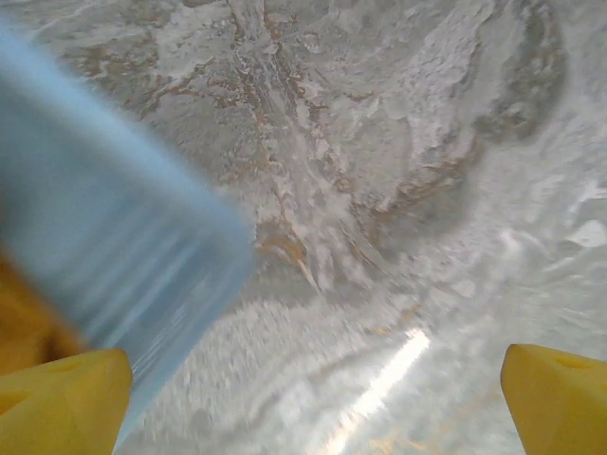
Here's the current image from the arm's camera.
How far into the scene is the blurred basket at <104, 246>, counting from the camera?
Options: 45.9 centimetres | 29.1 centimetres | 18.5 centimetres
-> 18.5 centimetres
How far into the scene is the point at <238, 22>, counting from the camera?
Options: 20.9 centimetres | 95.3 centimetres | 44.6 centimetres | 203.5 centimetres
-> 20.9 centimetres
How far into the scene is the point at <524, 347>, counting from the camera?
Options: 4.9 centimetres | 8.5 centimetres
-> 8.5 centimetres
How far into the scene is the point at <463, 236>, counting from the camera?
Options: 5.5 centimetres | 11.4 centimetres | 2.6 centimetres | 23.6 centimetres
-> 23.6 centimetres
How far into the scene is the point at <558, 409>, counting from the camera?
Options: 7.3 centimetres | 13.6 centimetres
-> 7.3 centimetres
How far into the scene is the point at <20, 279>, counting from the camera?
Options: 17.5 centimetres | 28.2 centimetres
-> 17.5 centimetres
